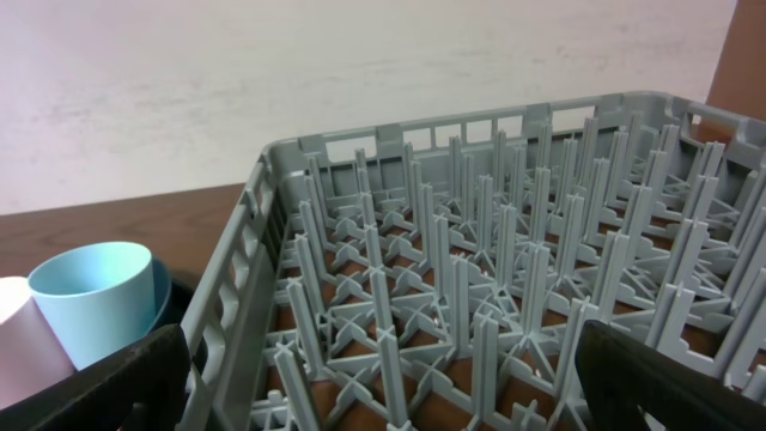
> which direction in depth does the light blue cup travel to get to the large grey plastic dishwasher rack near (459, 244): farther from the camera or closer to it?
Farther
> In this wrist camera shot, should the light blue cup be moved to the right or to the left to line up with the gripper?
Right
> Given the large grey plastic dishwasher rack near (459, 244), is the light blue cup left or right of it in the image?
Left
